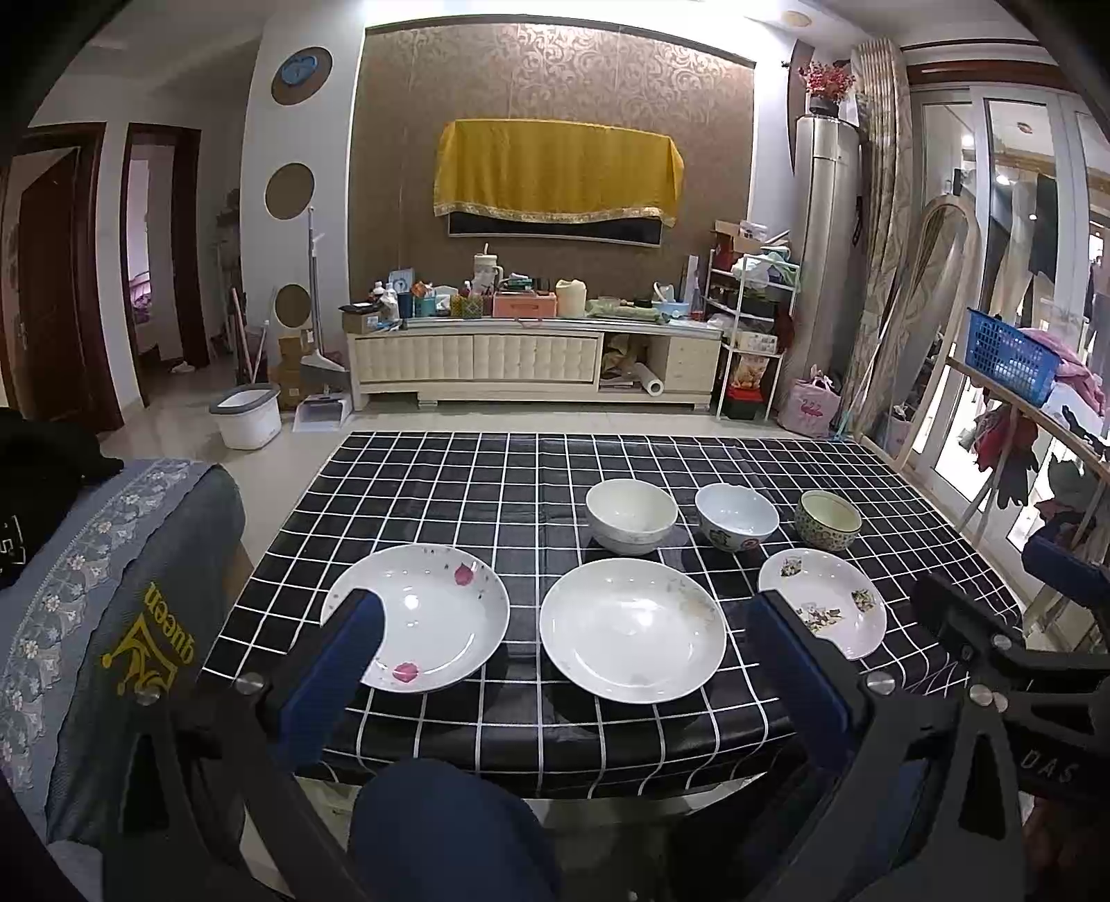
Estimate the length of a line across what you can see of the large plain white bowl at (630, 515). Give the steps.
Actual span ≈ 11.0 cm
Edge pixels: (586, 508), (673, 525)
Span in the image = √((673 - 586)² + (525 - 508)²) = 89 px
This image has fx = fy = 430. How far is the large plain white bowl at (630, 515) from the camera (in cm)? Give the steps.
Distance from the camera = focal length × actual span / span in the image = 430 × 11.0 / 89 = 53.1 cm
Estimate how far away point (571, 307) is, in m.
1.776
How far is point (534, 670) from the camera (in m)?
0.360
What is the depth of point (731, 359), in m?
1.894
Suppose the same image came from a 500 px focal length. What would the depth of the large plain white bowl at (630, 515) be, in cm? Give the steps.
Distance from the camera = focal length × actual span / span in the image = 500 × 11.0 / 89 = 61.8 cm
